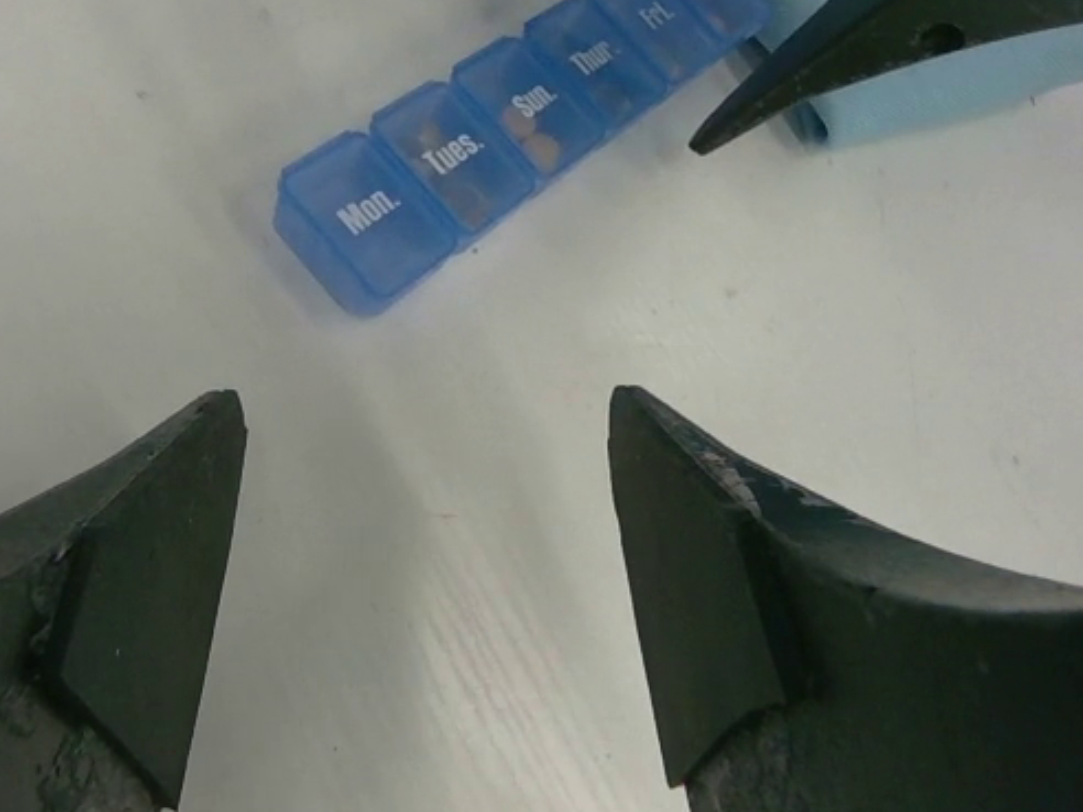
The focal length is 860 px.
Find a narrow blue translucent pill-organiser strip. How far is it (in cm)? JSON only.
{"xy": [375, 207], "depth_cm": 19.9}
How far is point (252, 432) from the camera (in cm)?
19.4
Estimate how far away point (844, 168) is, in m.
0.28
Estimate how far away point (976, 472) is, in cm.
24.9
